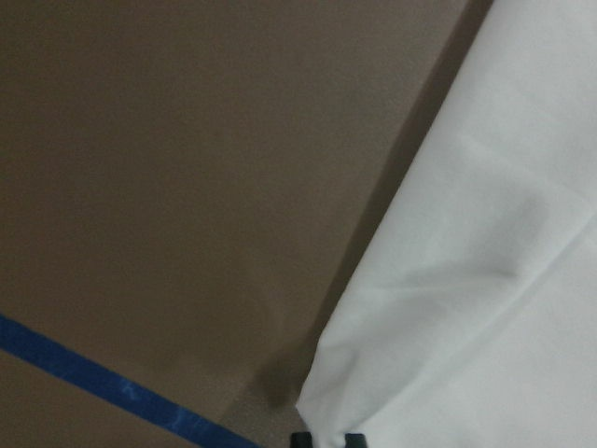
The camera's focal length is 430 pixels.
Query: The point at (267, 387) to the point at (365, 130), how far? I need it in centimetres. Leave out the unit.
Result: 10.6
Query: What's the camera depth reading for the point at (49, 112)? I need it in centimetres. Leave out the unit.
Result: 13.6
Query: What is the distance between the point at (344, 390) and the point at (330, 354), measured point to point? I need it in centimetres. Leave out the unit.
Result: 1.4
Query: Find the depth of the point at (344, 390). I need it in centimetres. Leave out the unit.
Result: 16.8
Query: Under 34 centimeters from the camera, the point at (365, 130)? Return a boolean.
Result: True
Query: Looking at this photo, what's the depth of the point at (484, 31)? I need it in centimetres. Leave out the unit.
Result: 17.2
